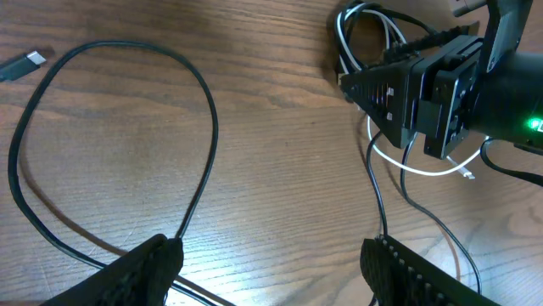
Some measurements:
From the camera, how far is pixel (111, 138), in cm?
approximately 22.0 cm
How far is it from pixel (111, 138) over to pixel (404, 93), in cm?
approximately 22.2 cm
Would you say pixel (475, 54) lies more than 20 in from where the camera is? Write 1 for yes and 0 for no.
0
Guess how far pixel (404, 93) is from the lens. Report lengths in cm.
approximately 18.2 cm
